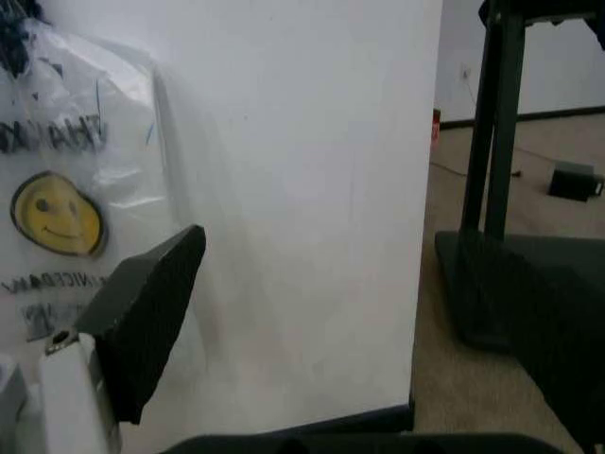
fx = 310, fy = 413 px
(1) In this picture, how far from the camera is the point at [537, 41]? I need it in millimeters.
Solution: 2373 millimeters
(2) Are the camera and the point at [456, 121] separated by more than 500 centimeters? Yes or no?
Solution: No
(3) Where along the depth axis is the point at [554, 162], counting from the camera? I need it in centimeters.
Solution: 184.5 centimeters
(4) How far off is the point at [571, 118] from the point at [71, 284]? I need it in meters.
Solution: 3.499 meters
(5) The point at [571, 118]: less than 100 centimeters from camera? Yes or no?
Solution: No
